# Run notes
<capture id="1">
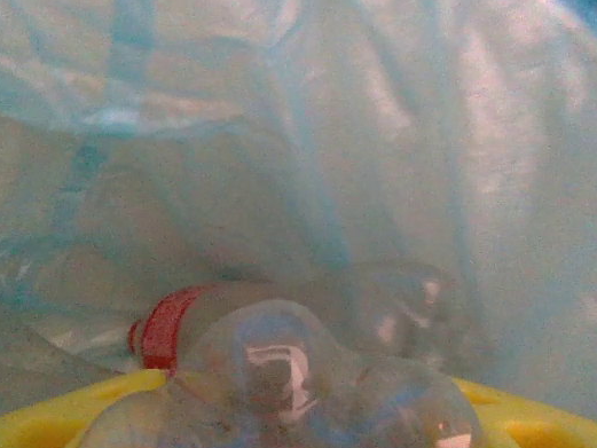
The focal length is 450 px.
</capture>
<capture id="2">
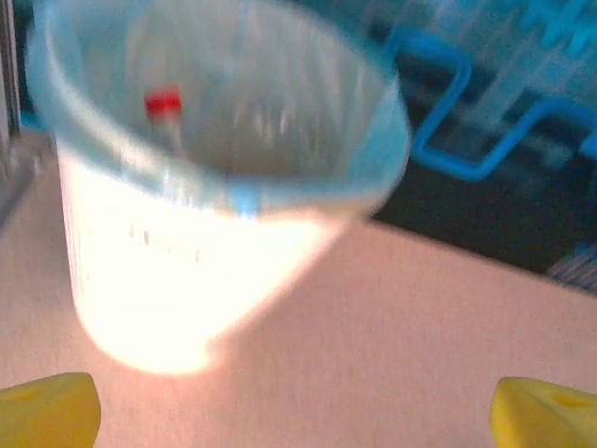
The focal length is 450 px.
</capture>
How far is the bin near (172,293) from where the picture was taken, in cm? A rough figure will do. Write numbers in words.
thirty-two centimetres
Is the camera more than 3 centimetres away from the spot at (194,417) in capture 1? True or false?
true
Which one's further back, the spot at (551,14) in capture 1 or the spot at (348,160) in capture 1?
the spot at (348,160) in capture 1
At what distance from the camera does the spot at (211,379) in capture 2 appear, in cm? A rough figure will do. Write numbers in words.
forty-seven centimetres
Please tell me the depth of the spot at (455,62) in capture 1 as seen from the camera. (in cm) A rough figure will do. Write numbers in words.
ten centimetres
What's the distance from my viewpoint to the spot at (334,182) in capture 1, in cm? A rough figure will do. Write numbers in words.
twelve centimetres
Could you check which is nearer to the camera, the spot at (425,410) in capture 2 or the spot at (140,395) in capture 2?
the spot at (140,395) in capture 2
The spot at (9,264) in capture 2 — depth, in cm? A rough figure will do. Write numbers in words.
forty-seven centimetres
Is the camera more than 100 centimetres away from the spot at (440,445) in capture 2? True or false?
false
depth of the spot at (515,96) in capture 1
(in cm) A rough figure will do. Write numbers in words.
ten centimetres
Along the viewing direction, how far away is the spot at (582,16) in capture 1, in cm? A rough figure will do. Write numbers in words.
nine centimetres
